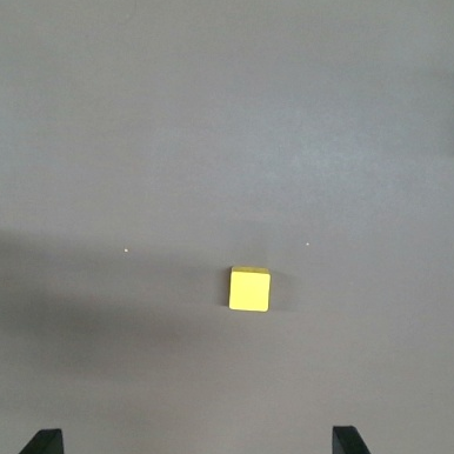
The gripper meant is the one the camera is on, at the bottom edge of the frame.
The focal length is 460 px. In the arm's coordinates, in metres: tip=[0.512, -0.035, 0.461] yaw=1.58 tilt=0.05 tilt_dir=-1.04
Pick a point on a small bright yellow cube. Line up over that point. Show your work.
Small bright yellow cube: pixel (251, 280)
Where the gripper would land: (232, 269)
Error right in the image ≈ 0.023 m
Error up in the image ≈ -0.012 m
Image right, in the arm's axes = (cos(yaw), sin(yaw)) = (cos(1.58), sin(1.58)) = (-0.009, 1.000)
Image up, in the arm's axes = (-sin(yaw), cos(yaw)) = (-1.000, -0.009)
Move = error right × image right + error up × image up = 0.023 × (-0.009, 1.000) + (-0.012) × (-1.000, -0.009) = (0.012, 0.023) m
Target = tip + move = (0.512, -0.035) + (0.012, 0.023) = (0.524, -0.012) m
Distance to move = √(0.012² + 0.023²) = 0.026 m
Lined up before moving (within 0.02 m)? 0.026 ≥ 0.02, so no
